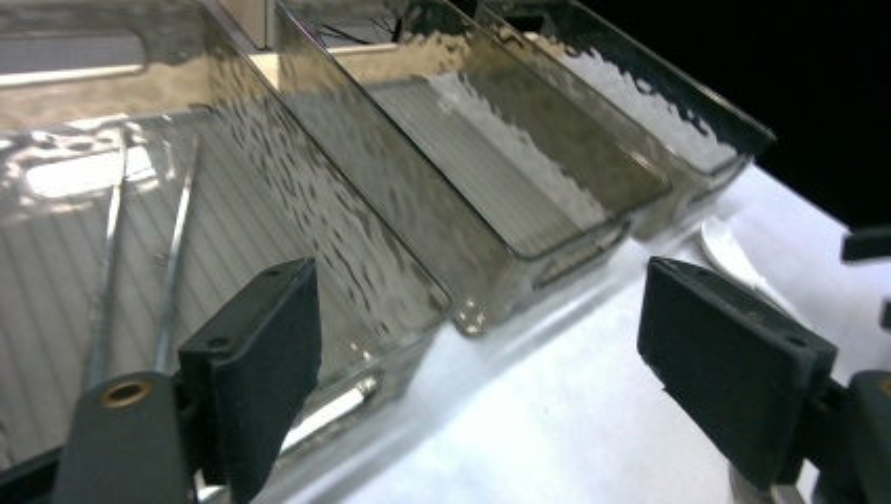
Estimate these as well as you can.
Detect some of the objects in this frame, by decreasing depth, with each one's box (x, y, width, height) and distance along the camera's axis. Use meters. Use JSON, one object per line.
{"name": "transparent gray plastic bin", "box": [475, 0, 298, 239], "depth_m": 0.478}
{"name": "white plastic spoon", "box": [700, 216, 111, 112], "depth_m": 0.403}
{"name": "transparent gray plastic bin", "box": [275, 0, 393, 336], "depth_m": 0.369}
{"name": "transparent gray plastic bin", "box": [0, 2, 448, 462], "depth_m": 0.274}
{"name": "metal rod", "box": [153, 134, 47, 238], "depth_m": 0.224}
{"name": "metal rod", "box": [84, 128, 44, 263], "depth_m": 0.197}

